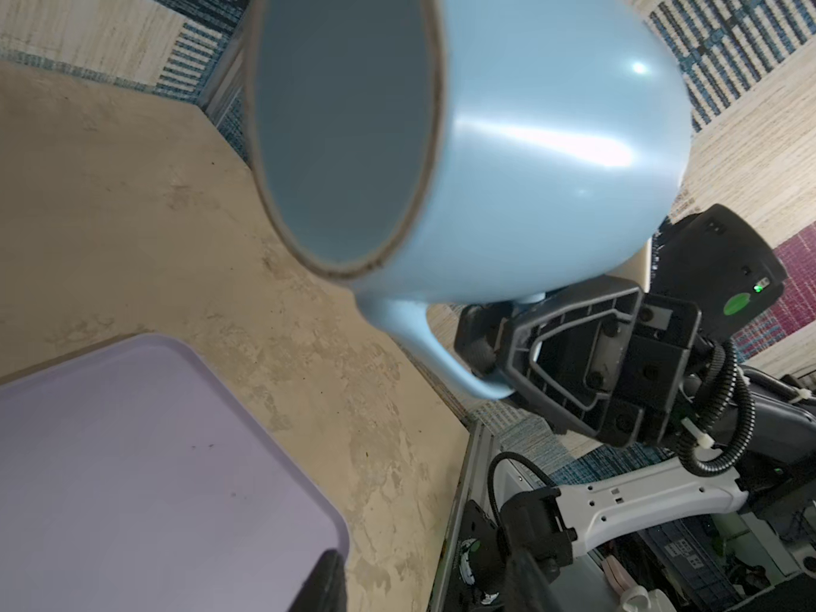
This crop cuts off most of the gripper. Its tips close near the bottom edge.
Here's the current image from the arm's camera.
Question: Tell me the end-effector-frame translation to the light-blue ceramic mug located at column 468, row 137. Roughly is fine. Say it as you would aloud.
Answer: Right: one centimetre, then up: nine centimetres, then forward: one centimetre.

